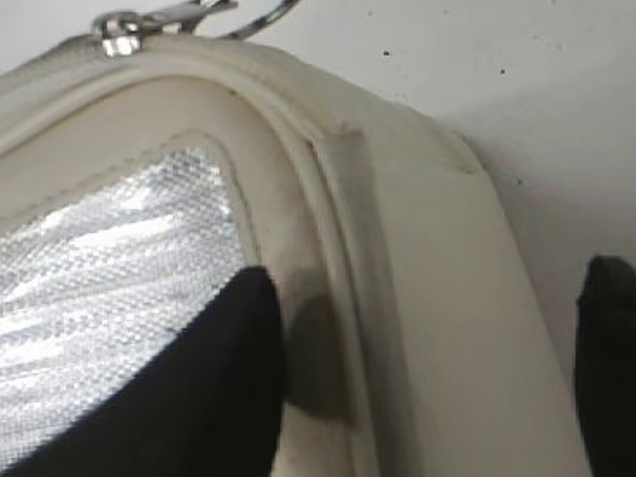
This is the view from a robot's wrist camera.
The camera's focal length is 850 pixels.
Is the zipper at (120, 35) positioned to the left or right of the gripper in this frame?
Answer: Left.
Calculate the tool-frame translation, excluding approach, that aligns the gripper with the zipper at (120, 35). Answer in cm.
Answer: Left 4.9 cm, then up 3.5 cm.
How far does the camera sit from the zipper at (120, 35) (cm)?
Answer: Around 13.6 cm.
